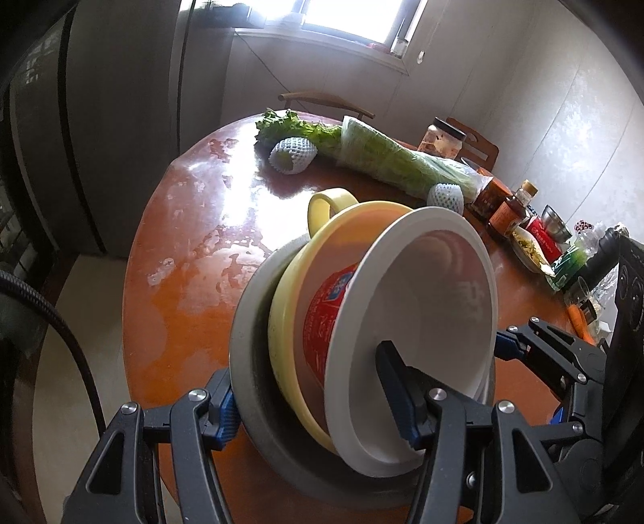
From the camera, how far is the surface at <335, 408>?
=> approximately 6.1 cm
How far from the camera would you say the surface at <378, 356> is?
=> approximately 10.8 cm
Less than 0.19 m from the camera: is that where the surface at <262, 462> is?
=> yes
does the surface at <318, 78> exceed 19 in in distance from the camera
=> yes
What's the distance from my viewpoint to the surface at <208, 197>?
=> approximately 25.5 cm
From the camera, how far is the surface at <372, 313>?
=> approximately 11.1 cm
